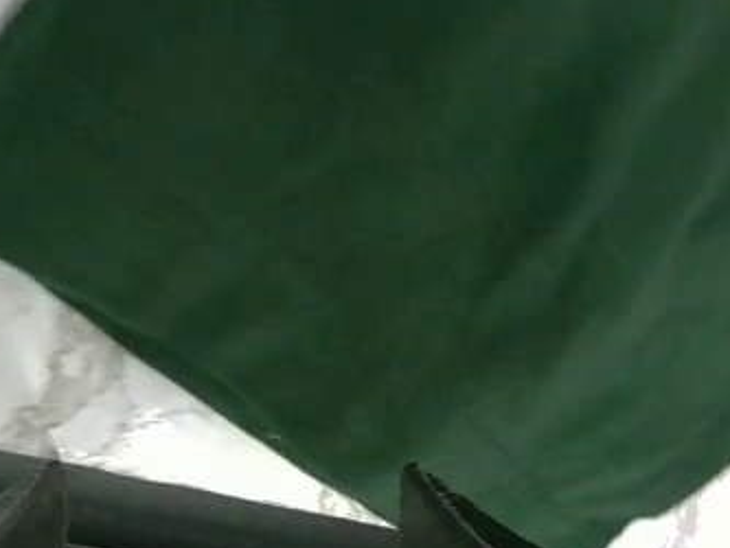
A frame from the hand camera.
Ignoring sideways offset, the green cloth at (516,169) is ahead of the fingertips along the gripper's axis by 29 millimetres.
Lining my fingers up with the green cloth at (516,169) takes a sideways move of 45 millimetres right.
